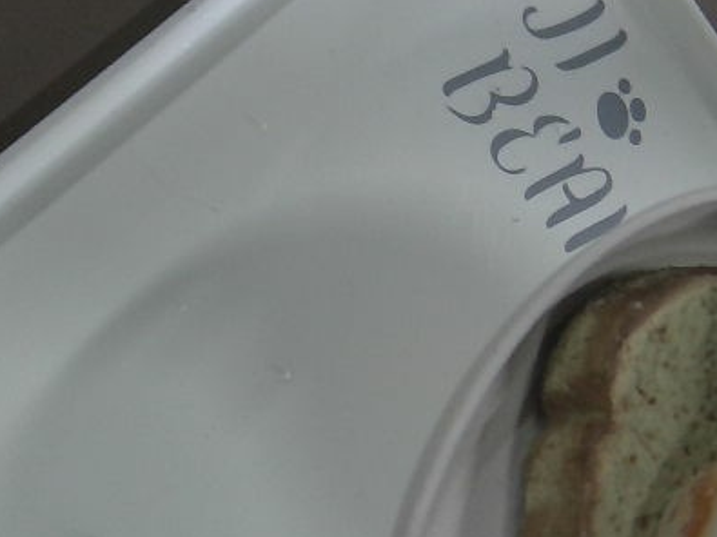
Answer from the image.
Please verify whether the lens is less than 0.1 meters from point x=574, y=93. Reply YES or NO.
NO
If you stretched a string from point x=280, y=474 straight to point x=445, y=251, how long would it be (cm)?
7.8 centimeters
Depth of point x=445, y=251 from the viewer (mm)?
244 millimeters
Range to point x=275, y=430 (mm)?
222 millimeters
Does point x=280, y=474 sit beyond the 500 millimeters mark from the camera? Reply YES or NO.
NO
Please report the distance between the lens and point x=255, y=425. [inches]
8.7 inches
